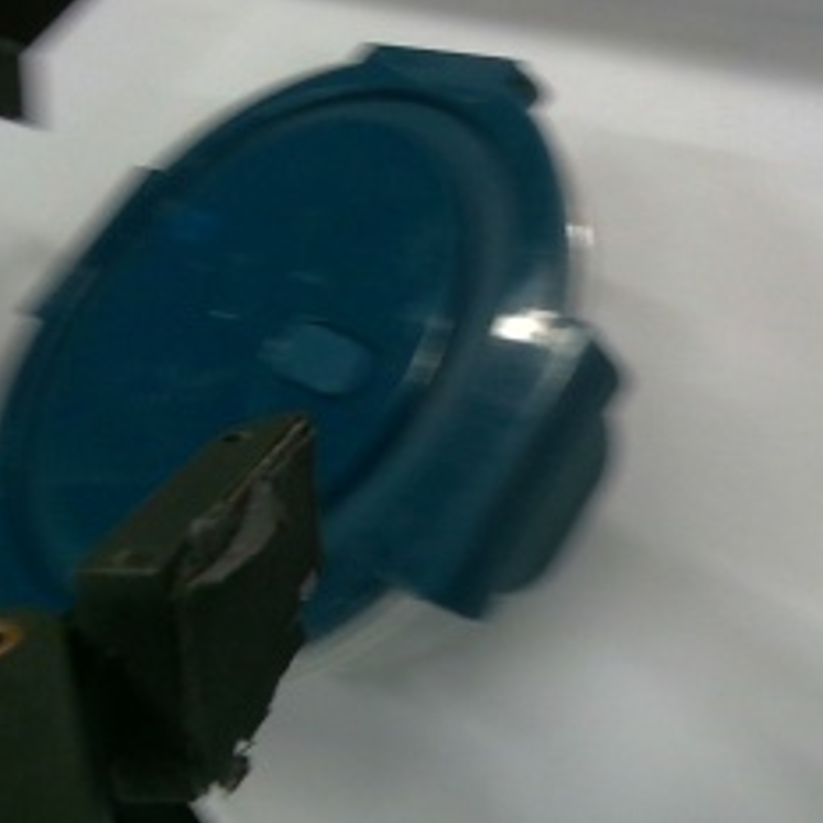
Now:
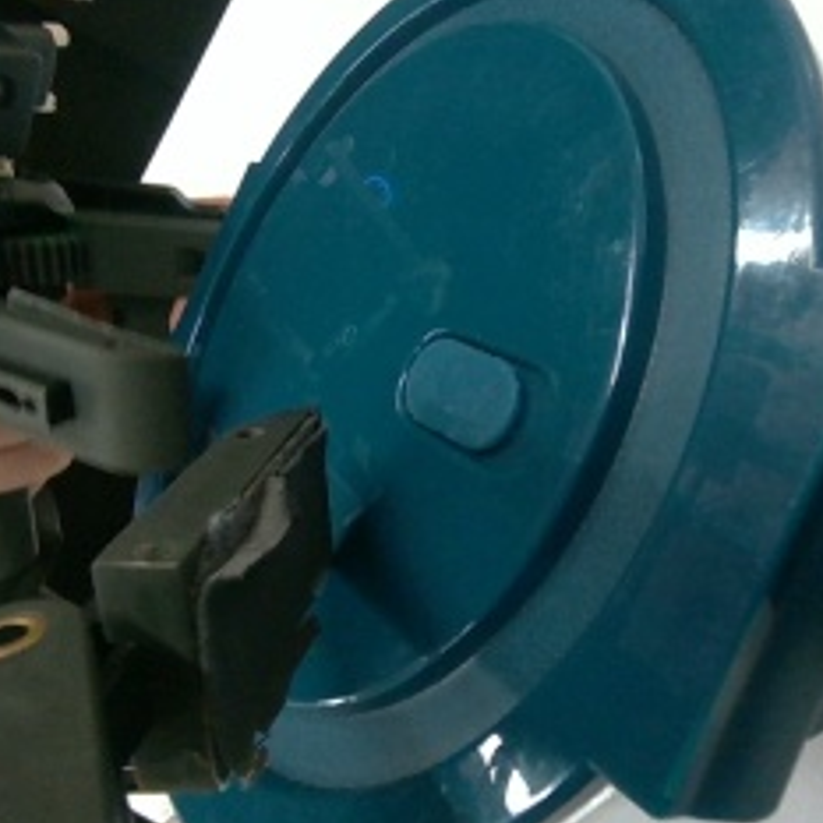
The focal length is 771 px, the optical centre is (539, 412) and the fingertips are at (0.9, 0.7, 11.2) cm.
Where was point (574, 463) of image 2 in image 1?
[391, 411]
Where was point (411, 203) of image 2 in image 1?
[284, 234]
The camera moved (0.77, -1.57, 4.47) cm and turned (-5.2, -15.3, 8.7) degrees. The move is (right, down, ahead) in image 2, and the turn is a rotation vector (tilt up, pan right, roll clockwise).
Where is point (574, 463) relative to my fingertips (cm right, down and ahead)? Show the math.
In image 1: (391, 411)
Lens distortion: small
Corrected for the turn = (391, 411) rotated by (5.2, 15.3, -8.7) degrees = (594, 348)
Disparity in y = 348 - 463 = -115 px
Pixels from centre = 348 - 412 = -64 px
Depth = (focal length * move down - pixels from centre * move ahead) / disparity = (771 * (-1.57) - (-64) * 4.47) / (-115) = (-1210.47 - (-286.08)) / (-115) = -924.39 / (-115) = 8.0 cm
Right of the camera = (x - centre x) * depth / focal length = (574 - 539) * 8.0 / 771 = 0.4 cm
Down from the camera = (y - centre y) * depth / focal length = (463 - 412) * 8.0 / 771 = 0.5 cm
Offset = (right, down, depth) - fingertips = (0.4, 0.5, 8.0) - (0.9, 0.7, 11.2) = (-0.5, -0.2, -3.2) cm
Between the fingers? maybe
